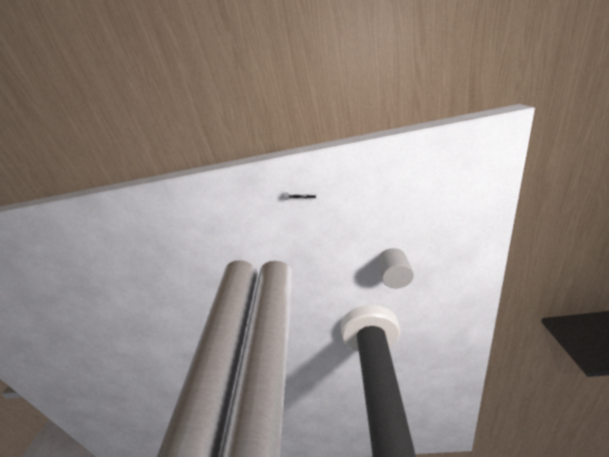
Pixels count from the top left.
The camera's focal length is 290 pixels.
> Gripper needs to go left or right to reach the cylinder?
That's right.
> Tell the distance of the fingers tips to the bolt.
It's 9.9 in.
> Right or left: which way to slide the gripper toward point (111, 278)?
Left!
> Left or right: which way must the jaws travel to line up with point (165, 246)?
Pretty sure it's left.
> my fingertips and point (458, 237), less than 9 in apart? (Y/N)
N
